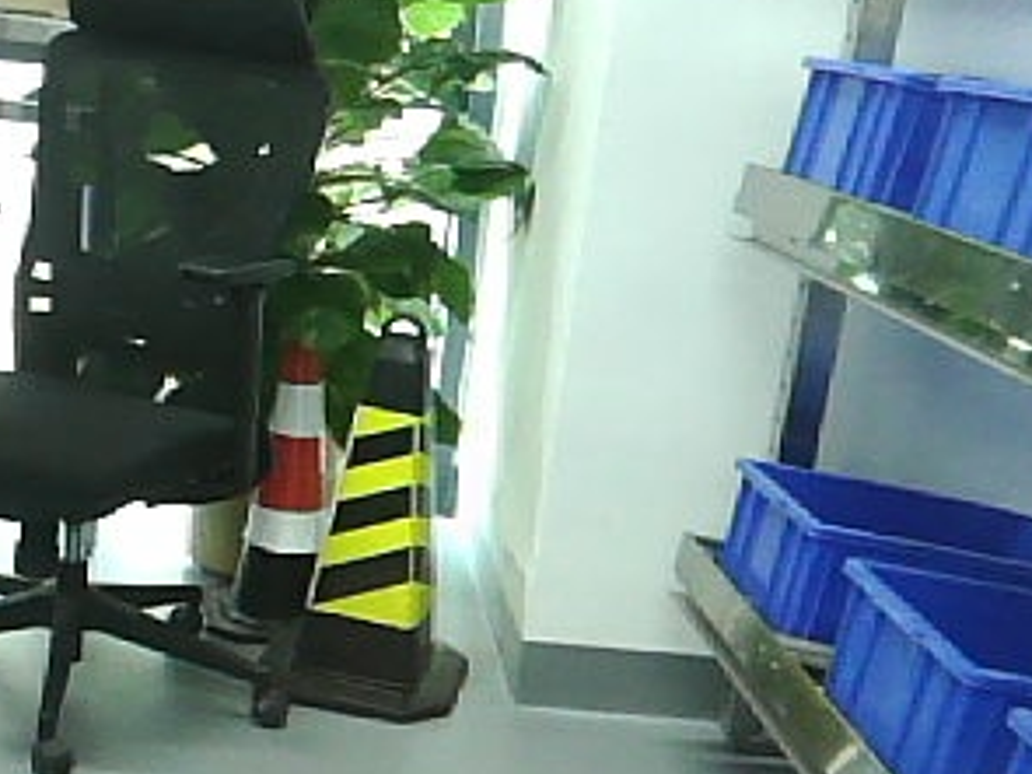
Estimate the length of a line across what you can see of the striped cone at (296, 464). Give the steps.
Physical size: about 48.2 cm
Opposite edges: (265, 621), (317, 360)
Apparent size = sqrt((317 - 265)^2 + (621 - 360)^2) = 266 px
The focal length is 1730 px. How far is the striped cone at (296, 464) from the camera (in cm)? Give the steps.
Depth = focal length * physical size / apparent size = 1730 * 48.2 / 266 = 313.5 cm
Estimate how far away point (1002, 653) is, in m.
2.052
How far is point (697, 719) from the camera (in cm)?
290.3
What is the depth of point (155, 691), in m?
2.809
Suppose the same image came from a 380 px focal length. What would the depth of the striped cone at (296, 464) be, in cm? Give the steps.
Depth = focal length * physical size / apparent size = 380 * 48.2 / 266 = 68.9 cm
